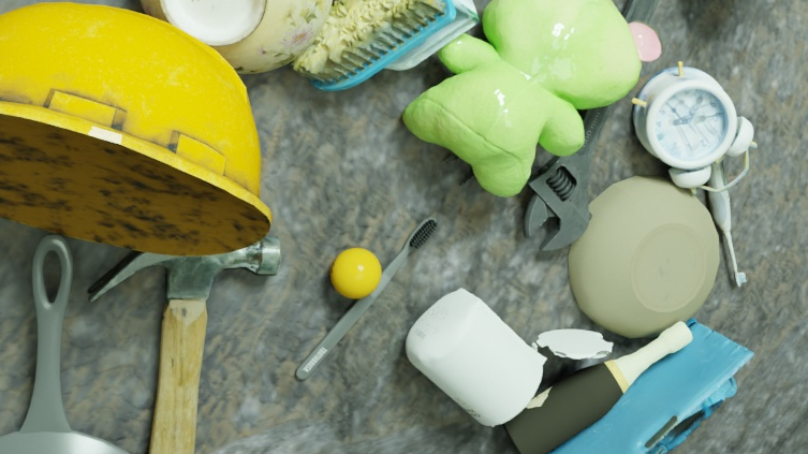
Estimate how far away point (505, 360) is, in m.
0.789
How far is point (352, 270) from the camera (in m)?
0.764
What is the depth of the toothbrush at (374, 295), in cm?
80.7
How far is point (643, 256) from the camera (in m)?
0.871
